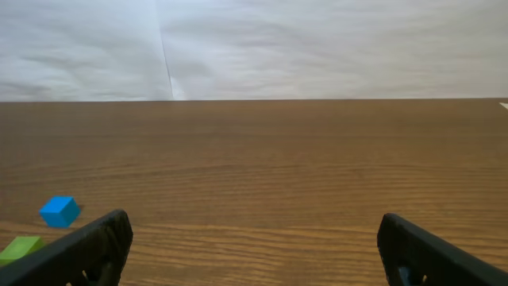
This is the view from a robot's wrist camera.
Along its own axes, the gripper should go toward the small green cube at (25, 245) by 9 in to the left and 6 in down.
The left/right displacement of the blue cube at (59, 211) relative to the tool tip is 9 in to the left.
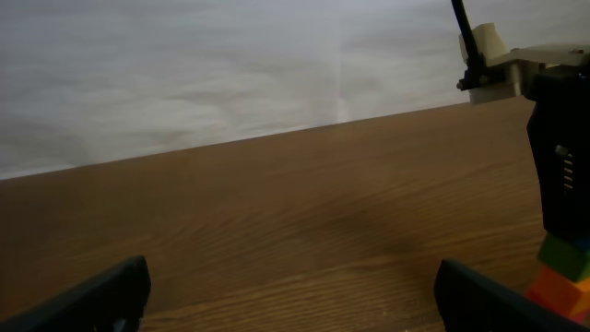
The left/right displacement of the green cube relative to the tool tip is 8 in to the right.
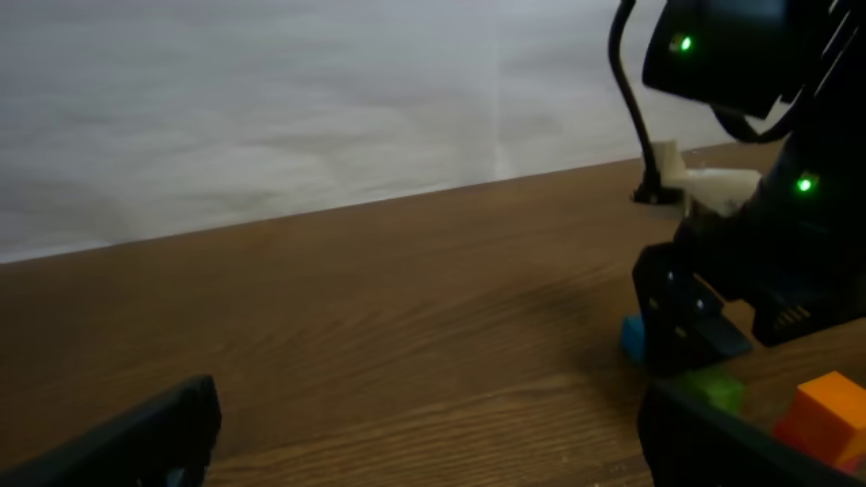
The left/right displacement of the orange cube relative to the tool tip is 8 in to the right.
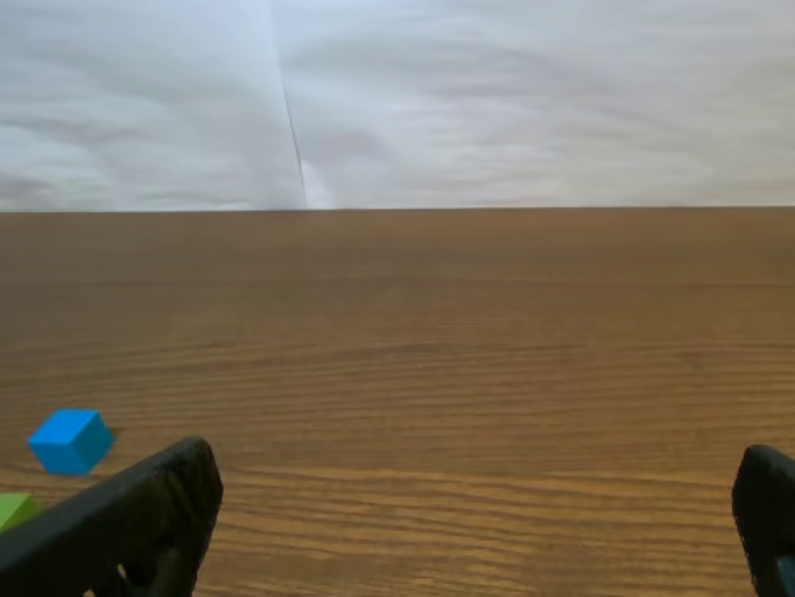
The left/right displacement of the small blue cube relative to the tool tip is 9 in to the left.
